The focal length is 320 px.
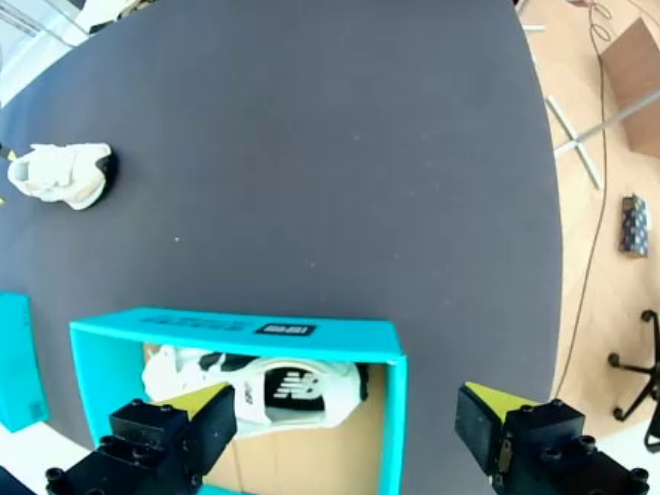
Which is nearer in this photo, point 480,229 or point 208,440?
point 208,440

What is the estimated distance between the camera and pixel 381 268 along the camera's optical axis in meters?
0.365

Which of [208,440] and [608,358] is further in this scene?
[608,358]

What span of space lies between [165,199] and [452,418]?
496 mm

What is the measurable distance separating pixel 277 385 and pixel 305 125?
315 millimetres

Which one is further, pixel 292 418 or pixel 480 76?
pixel 480 76

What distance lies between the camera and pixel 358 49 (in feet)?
1.262

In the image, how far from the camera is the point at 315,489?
352 millimetres

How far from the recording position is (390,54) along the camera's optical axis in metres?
0.378

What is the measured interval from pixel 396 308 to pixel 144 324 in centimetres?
29.1

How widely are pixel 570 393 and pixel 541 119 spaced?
1.255 meters

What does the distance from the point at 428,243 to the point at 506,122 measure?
0.669ft

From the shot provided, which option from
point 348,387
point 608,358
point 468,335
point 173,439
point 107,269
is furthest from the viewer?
point 608,358

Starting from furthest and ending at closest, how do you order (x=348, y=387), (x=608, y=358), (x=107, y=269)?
(x=608, y=358), (x=107, y=269), (x=348, y=387)

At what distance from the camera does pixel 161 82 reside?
16.88 inches

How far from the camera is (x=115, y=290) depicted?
0.417m

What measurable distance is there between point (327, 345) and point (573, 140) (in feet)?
4.593

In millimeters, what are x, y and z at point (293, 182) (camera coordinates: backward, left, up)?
(-385, 46, 81)

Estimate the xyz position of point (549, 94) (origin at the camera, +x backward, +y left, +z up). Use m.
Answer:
(-1.017, -0.945, 0.701)

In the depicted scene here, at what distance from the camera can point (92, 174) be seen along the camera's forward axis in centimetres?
38.4

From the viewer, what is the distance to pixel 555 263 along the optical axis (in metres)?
0.335

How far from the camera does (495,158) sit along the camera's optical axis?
1.158 ft

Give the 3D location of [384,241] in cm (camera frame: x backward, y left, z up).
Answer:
(-36.6, -6.4, 0.7)
